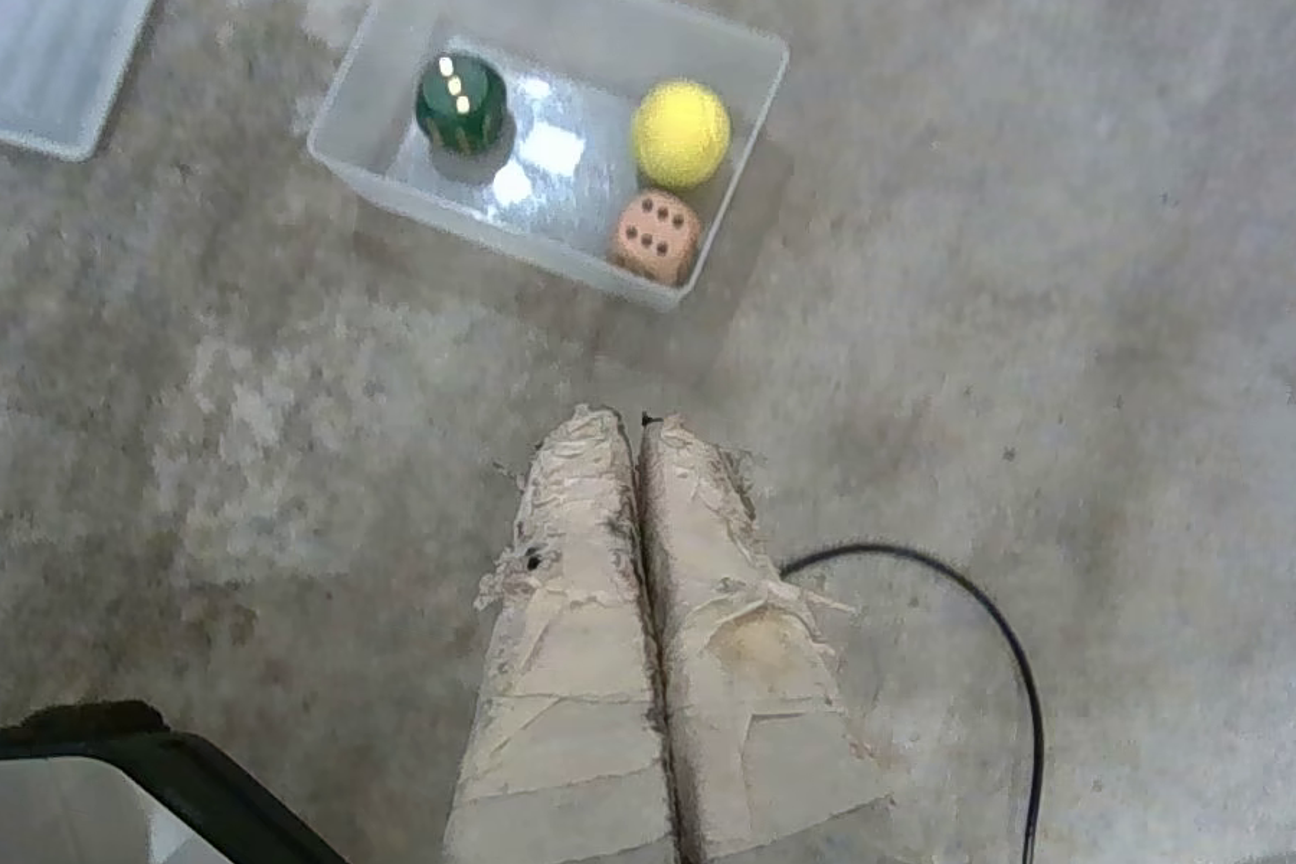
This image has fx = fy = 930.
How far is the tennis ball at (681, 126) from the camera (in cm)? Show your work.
True size ≈ 6.7 cm
Edge pixels: (681, 79), (681, 187)
Size in pixels = 187 - 79 = 108 px
Depth = focal length * true size / size in pixels = 930 * 6.7 / 108 = 57.7 cm
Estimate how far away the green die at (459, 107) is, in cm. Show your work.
True size ≈ 5.9 cm
Edge pixels: (452, 148), (470, 57)
Size in pixels = sqrt((470 - 452)^2 + (148 - 57)^2) = 93 px
Depth = focal length * true size / size in pixels = 930 * 5.9 / 93 = 59.0 cm
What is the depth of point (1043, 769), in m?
0.585
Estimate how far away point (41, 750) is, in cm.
38.5
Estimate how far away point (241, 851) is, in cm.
38.4
